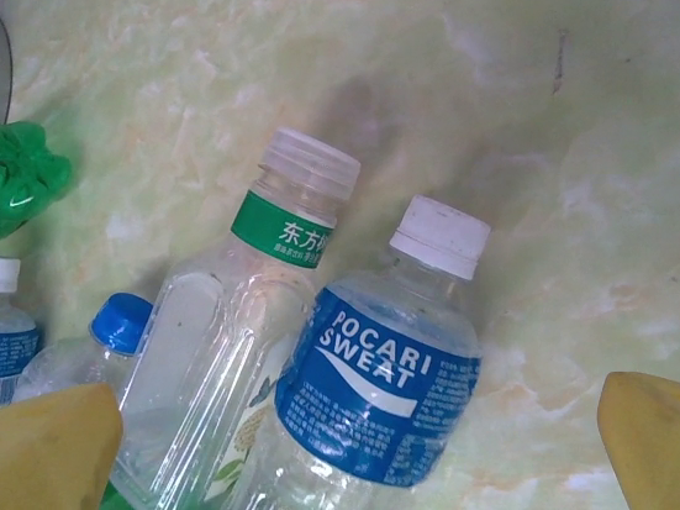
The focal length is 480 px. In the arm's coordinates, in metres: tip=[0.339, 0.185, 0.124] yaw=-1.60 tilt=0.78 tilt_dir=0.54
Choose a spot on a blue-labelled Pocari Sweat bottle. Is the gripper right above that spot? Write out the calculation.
Blue-labelled Pocari Sweat bottle: at (384, 385)
Going straight down, the gripper lands at: (453, 366)
Error right in the picture: about -0.018 m
Error up in the picture: about -0.005 m
Picture right, in the arm's axes = (cos(yaw), sin(yaw)) = (cos(-1.60), sin(-1.60)) = (-0.029, -1.000)
Picture up, in the arm's axes = (-sin(yaw), cos(yaw)) = (1.000, -0.029)
Move = error right * picture right + error up * picture up = -0.018 * (-0.029, -1.000) + (-0.005) * (1.000, -0.029) = (-0.004, 0.018) m
Goal = tip + move = (0.339, 0.185) + (-0.004, 0.018) = (0.335, 0.203) m
Distance to move = sqrt((-0.004)^2 + 0.018^2) = 0.018 m
Lined up (within 0.02 m)? 0.018 < 0.02, so yes
